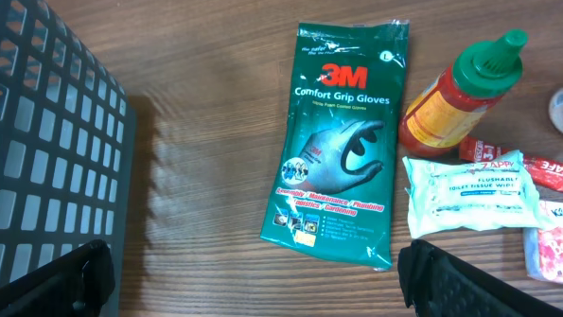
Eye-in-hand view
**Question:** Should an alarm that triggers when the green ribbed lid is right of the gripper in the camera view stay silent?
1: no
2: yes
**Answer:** 1: no

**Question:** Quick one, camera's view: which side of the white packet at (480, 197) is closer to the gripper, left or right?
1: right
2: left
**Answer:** 2: left

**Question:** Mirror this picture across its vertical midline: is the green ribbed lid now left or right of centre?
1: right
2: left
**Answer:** 2: left

